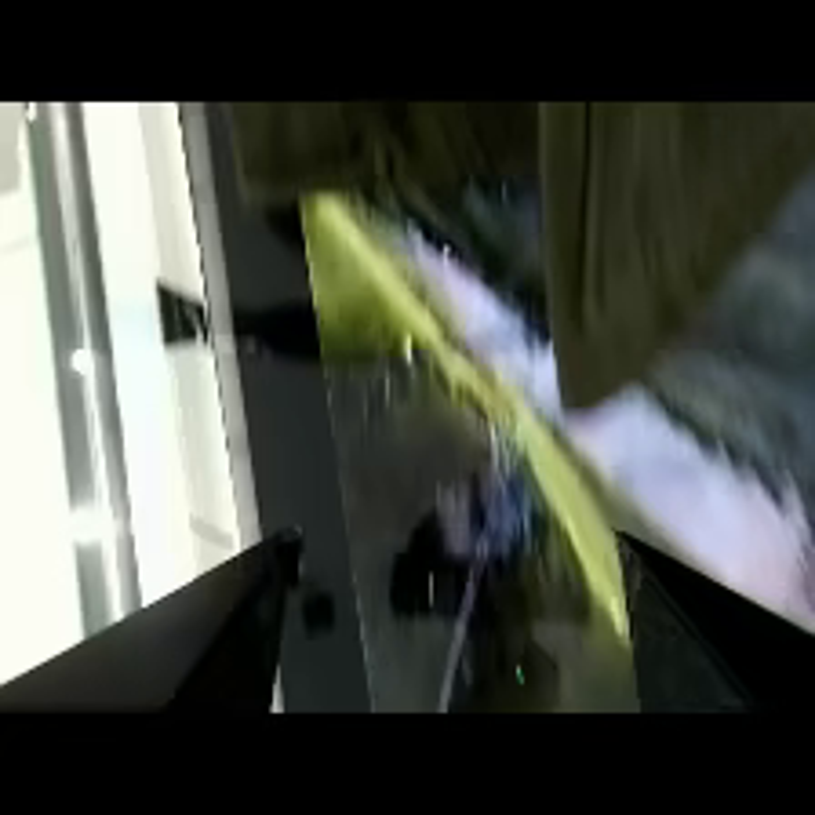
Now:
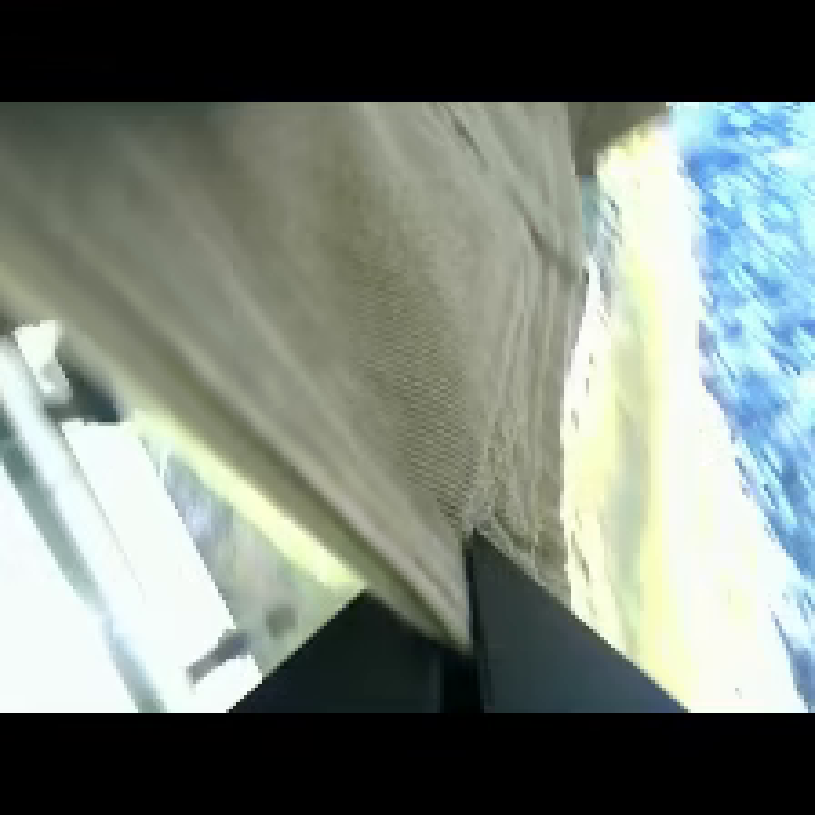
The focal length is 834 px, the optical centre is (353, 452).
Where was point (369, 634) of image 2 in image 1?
on the gripper
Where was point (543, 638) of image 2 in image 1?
on the gripper
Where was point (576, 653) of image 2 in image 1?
on the gripper
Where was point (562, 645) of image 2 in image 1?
on the gripper
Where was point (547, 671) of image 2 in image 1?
on the gripper
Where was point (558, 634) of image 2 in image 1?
on the gripper
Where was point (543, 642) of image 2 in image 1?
on the gripper
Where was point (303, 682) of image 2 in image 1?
on the gripper
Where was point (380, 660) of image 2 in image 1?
on the gripper
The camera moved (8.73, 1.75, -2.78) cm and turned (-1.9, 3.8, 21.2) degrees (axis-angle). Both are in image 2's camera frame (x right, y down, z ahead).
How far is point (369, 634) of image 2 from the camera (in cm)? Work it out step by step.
Same point in image 1: it moves with the camera, so can't triangulate
Depth by eye ≈ 11.9 cm
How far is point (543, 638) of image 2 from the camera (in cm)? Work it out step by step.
Same point in image 1: it moves with the camera, so can't triangulate
Depth by eye ≈ 11.7 cm
